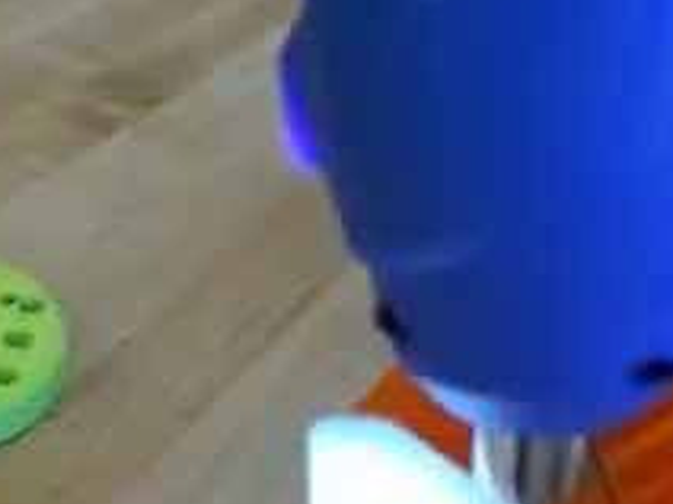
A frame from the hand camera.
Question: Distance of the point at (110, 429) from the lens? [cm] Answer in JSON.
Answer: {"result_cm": 38.9}

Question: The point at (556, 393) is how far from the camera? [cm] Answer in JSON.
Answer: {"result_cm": 13.3}

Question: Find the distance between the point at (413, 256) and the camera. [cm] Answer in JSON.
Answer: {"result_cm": 12.5}

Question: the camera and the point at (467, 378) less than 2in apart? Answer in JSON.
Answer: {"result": false}

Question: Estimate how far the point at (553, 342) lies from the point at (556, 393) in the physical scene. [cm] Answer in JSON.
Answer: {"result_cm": 0.8}

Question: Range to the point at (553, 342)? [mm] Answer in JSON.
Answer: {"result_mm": 129}

